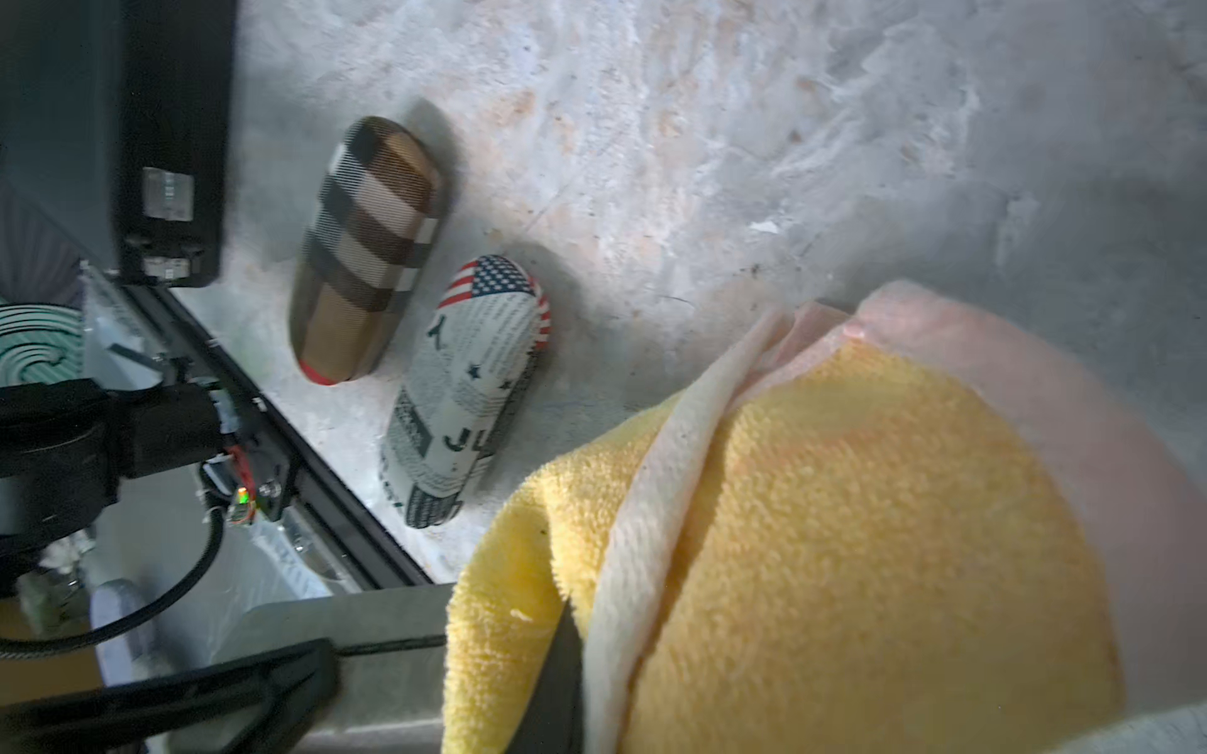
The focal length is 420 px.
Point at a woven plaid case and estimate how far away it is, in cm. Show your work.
Position in the image: (366, 244)
Edges: (319, 383), (405, 131)
Apparent size = √((405 − 319)² + (383 − 131)²) = 266 px
Actual size ≈ 15.5 cm
Depth = focal length × actual size / apparent size = 420 × 15.5 / 266 = 24.5 cm
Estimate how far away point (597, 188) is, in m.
0.207
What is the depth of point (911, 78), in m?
0.152
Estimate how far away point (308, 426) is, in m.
0.336
